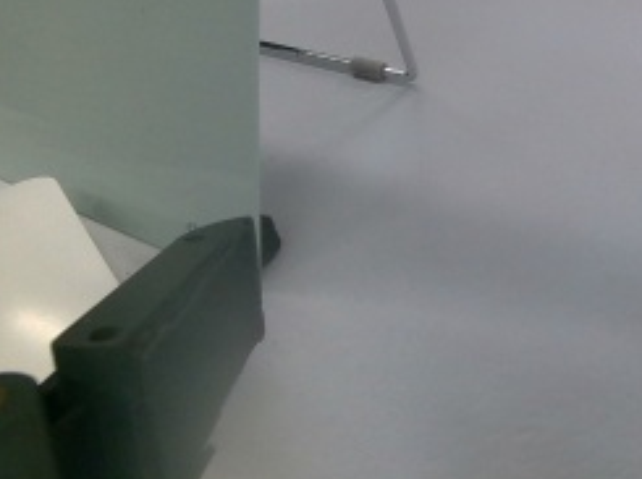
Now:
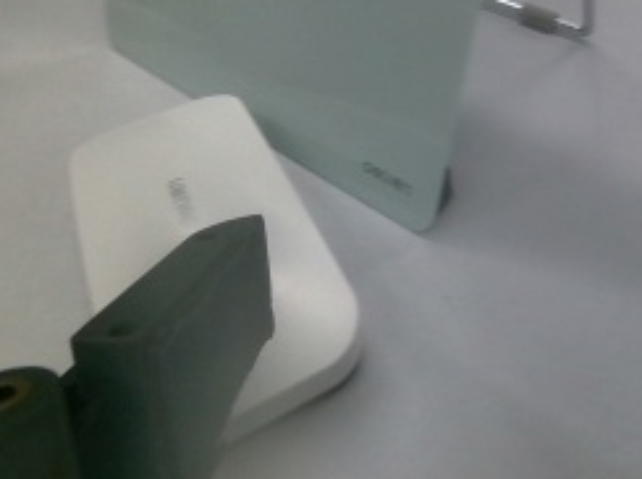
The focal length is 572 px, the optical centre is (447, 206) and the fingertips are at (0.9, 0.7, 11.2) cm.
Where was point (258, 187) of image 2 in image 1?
[63, 261]
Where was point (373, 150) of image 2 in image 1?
[188, 207]
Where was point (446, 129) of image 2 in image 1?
[250, 173]
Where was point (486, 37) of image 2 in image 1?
[314, 91]
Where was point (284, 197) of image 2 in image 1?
[95, 269]
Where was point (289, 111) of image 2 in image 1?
[107, 181]
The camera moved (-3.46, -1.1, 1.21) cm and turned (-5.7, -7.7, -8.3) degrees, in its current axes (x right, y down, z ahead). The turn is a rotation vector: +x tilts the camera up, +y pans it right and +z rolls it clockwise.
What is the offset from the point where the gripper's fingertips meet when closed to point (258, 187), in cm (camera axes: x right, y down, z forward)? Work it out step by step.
In image 1: (63, 261)
Lens distortion: small
Without the rotation = (63, 261) rotated by (5.7, 7.7, 8.3) degrees = (166, 156)
Shift in x = 166 - 258 = -92 px
Pixels from centre = 166 - 447 = -281 px
Depth = (focal length · move right - pixels from centre · move ahead) / shift = (572 · (-3.46) - (-281) · 1.21) / (-92) = (-1979.12 - (-340.01)) / (-92) = -1639.11 / (-92) = 17.8 cm
Right of the camera = (x - centre x) · depth / focal length = (258 - 447) · 17.8 / 572 = -5.9 cm
Down from the camera = (y - centre y) · depth / focal length = (187 - 206) · 17.8 / 572 = -0.6 cm
From the fingertips = (right, down, depth) - fingertips = (-5.9, -0.6, 17.8) - (0.9, 0.7, 11.2) = (-6.8, -1.3, 6.6) cm
Between the fingers? no
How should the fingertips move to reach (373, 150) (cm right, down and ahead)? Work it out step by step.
In image 1: (188, 207)
Lens distortion: small
Without the rotation = (188, 207) rotated by (5.7, 7.7, 8.3) degrees = (280, 121)
Shift in x = 280 - 373 = -93 px
Pixels from centre = 280 - 447 = -167 px
Depth = (focal length · move right - pixels from centre · move ahead) / shift = (572 · (-3.46) - (-167) · 1.21) / (-93) = (-1979.12 - (-202.07)) / (-93) = -1777.05 / (-93) = 19.1 cm
Right of the camera = (x - centre x) · depth / focal length = (373 - 447) · 19.1 / 572 = -2.5 cm
Down from the camera = (y - centre y) · depth / focal length = (150 - 206) · 19.1 / 572 = -1.9 cm
From the fingertips = (right, down, depth) - fingertips = (-2.5, -1.9, 19.1) - (0.9, 0.7, 11.2) = (-3.4, -2.6, 7.9) cm
Between the fingers? no
